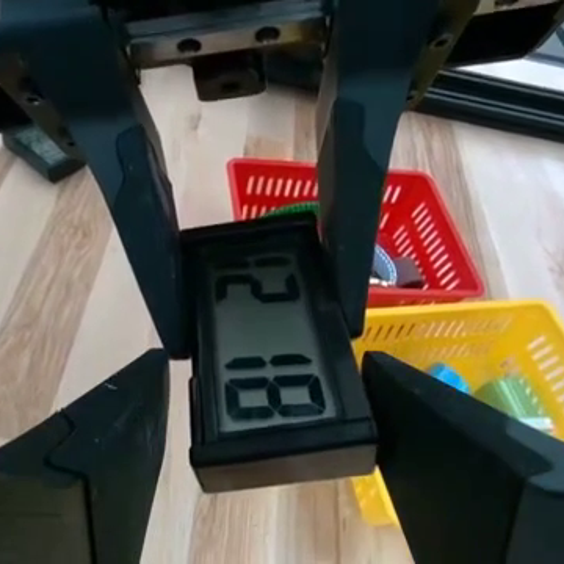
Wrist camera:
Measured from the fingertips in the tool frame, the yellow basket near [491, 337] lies 0.165 meters right, 0.091 meters down and 0.197 meters forward.
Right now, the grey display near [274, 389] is 0.009 meters from the gripper tips.
